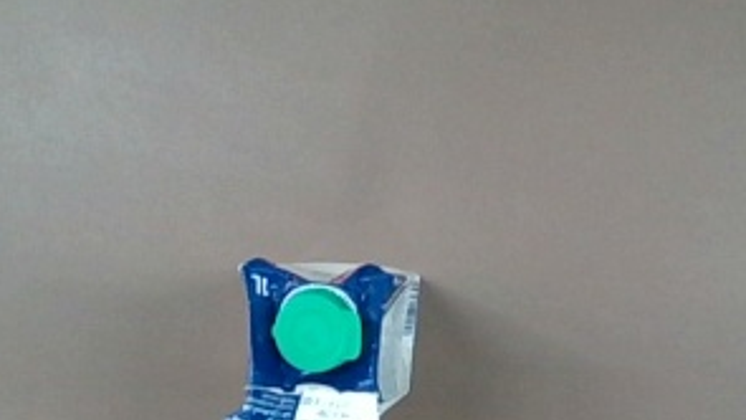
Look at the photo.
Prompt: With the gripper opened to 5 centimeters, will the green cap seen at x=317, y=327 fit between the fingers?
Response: Yes

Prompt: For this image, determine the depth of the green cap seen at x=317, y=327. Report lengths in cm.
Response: 37.7

